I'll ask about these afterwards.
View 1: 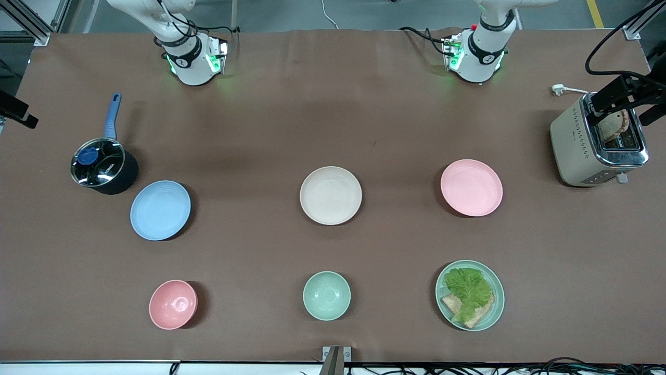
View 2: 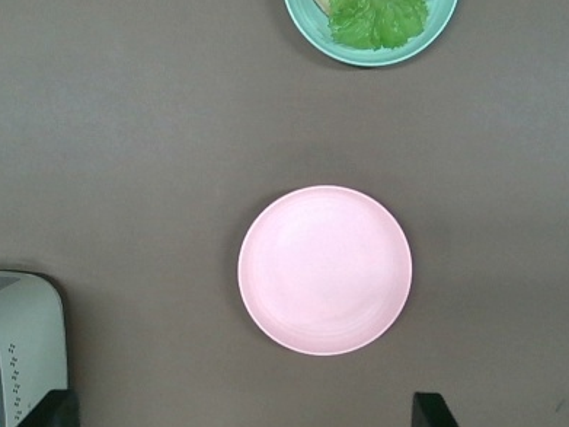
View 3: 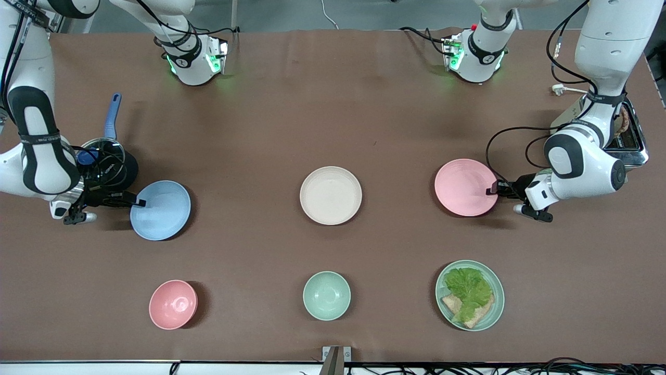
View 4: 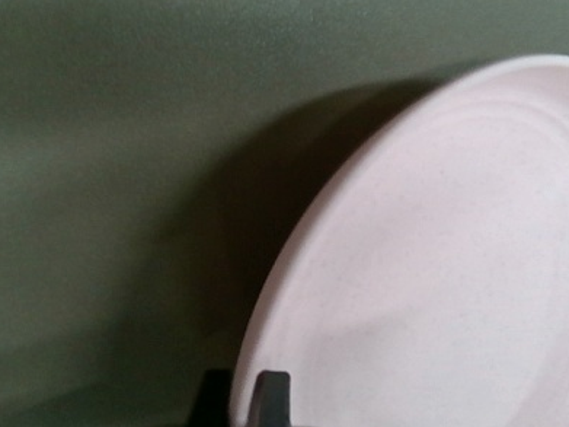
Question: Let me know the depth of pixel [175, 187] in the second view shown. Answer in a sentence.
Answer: From the lens, pixel [175, 187] in the second view shown is about 26.0 inches away.

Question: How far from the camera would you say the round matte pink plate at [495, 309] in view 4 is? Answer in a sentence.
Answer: The estimated depth of the round matte pink plate at [495, 309] in view 4 from the camera is 8.2 inches.

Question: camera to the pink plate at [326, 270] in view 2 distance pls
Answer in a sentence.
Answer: Relative to the camera, the pink plate at [326, 270] in view 2 sits at a depth of 26.4 inches.

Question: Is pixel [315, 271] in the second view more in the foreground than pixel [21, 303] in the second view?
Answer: no

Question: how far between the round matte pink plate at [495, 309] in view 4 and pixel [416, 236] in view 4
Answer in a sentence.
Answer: The actual distance between the round matte pink plate at [495, 309] in view 4 and pixel [416, 236] in view 4 is close to 2.1 inches.

